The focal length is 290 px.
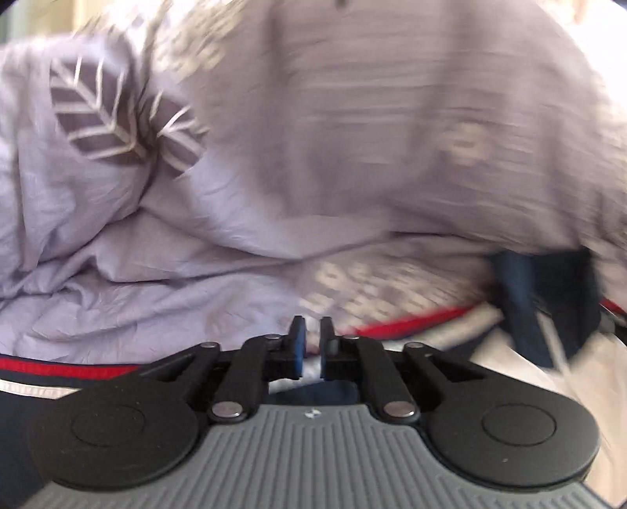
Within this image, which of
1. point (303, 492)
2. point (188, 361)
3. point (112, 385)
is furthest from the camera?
point (188, 361)

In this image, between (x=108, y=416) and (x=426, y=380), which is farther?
(x=426, y=380)

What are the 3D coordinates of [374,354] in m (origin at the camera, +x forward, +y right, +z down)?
(0.088, 0.019, 0.032)

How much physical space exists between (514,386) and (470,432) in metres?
0.023

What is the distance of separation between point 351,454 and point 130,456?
0.143ft

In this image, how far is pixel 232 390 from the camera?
67 millimetres

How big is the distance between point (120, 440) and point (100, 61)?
0.664 feet

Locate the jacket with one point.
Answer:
[412,327]

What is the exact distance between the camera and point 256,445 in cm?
4.9

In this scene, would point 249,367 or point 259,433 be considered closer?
point 259,433

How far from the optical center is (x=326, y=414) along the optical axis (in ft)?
0.194

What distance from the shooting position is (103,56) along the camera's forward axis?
11.7cm

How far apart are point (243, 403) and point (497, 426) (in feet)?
0.192

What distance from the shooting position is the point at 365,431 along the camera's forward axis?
5.3 cm

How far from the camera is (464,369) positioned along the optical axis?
7.5 cm

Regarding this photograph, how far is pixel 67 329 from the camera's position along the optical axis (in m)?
0.139

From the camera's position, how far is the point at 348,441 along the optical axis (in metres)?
0.050

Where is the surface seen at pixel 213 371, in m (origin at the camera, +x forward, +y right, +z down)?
(0.081, -0.031, 0.036)
